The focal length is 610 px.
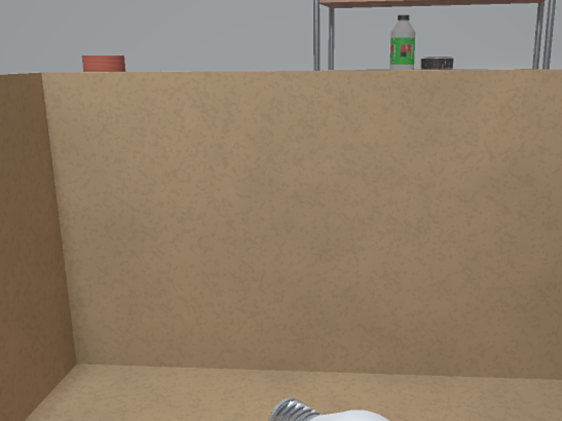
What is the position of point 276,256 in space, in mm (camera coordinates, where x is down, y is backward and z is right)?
(32, -429, -3)

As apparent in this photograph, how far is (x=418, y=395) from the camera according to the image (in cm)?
41.0

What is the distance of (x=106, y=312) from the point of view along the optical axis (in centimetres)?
45.6

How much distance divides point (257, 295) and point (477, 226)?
0.162 m

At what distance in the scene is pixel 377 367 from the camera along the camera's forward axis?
1.444ft

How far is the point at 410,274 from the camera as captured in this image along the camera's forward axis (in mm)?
420

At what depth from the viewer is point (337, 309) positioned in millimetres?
433

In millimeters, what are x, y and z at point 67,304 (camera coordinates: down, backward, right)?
(70, -455, -158)

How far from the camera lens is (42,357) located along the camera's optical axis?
420 mm

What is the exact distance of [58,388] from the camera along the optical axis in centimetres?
43.5

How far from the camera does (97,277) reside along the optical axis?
45.0 cm

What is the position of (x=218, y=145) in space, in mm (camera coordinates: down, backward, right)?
(-44, -414, -42)

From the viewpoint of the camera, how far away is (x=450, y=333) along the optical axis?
1.400 ft

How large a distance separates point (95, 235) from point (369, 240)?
0.196 meters
